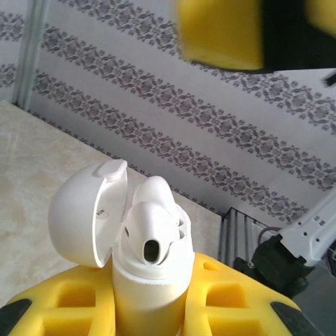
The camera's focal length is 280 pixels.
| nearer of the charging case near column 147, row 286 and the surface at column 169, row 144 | the charging case near column 147, row 286 |
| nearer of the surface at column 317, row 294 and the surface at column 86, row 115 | the surface at column 317, row 294 |
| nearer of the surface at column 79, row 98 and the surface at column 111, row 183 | the surface at column 111, row 183 |
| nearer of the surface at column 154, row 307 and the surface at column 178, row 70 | the surface at column 154, row 307 |
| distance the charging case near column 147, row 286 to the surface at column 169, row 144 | 74 centimetres |
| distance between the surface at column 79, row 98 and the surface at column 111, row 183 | 79 centimetres |
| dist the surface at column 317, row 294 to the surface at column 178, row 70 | 63 centimetres |
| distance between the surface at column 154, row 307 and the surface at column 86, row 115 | 81 centimetres |
